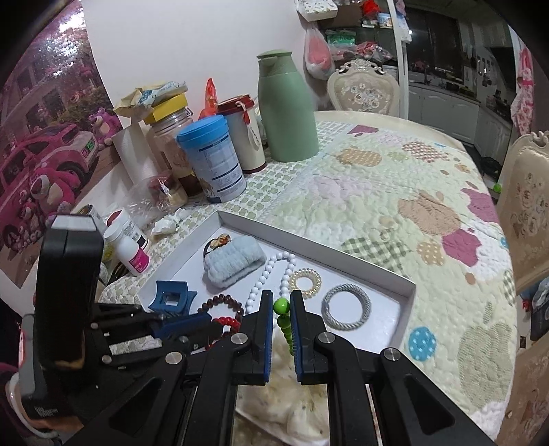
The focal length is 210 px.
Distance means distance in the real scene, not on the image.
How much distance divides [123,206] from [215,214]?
0.245 meters

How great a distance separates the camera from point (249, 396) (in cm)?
16.7

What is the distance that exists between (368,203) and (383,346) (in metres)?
0.245

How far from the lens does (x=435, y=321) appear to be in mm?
193

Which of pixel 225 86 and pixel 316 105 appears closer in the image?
pixel 225 86

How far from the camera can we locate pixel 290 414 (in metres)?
0.148

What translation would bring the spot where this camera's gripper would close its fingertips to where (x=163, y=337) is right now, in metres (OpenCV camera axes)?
(-0.092, 0.039, 0.012)

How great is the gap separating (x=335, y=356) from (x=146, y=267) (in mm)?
400

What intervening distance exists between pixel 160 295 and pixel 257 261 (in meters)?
0.158

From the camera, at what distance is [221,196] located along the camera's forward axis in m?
0.435

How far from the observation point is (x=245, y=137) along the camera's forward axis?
42.1 cm

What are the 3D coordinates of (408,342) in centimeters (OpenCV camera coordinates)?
(15.1, 11.2, 18.8)

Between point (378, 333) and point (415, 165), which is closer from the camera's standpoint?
point (378, 333)

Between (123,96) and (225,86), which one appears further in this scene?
(225,86)

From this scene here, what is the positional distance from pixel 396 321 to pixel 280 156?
1.477 ft

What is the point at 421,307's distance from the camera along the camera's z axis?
0.210 metres

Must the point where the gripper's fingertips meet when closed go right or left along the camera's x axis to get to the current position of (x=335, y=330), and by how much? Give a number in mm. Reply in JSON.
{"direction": "right", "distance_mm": 66}

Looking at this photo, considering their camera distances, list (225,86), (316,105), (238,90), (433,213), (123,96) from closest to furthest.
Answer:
(433,213) → (123,96) → (225,86) → (238,90) → (316,105)

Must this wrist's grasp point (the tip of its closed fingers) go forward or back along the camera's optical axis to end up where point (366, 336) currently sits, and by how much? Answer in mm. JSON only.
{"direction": "forward", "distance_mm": 79}

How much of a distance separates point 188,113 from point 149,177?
0.179m

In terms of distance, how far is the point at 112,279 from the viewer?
0.357m

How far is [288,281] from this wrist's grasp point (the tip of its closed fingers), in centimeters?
15.0

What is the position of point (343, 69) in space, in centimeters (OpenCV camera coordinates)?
(43.3, -112.1, 96.7)

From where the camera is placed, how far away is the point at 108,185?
0.409 m

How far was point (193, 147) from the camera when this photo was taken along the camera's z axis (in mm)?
349

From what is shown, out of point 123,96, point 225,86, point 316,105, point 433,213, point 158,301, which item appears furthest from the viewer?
point 316,105

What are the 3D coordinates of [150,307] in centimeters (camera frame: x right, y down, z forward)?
(-18.5, 9.3, 26.2)
